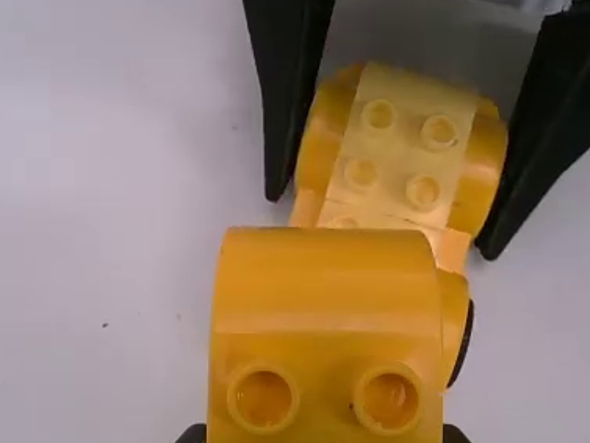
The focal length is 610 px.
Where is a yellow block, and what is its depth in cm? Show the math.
Location: (329, 373)
Endpoints: (209, 415), (441, 425)
Apparent size = √((441 - 209)² + (425 - 415)²) = 232 px
Actual size ≈ 3.2 cm
Distance from the camera = focal length × actual size / apparent size = 610 × 3.2 / 232 = 8.4 cm
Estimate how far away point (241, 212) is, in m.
0.196
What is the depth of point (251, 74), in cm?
20.5
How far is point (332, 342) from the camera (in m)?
0.085
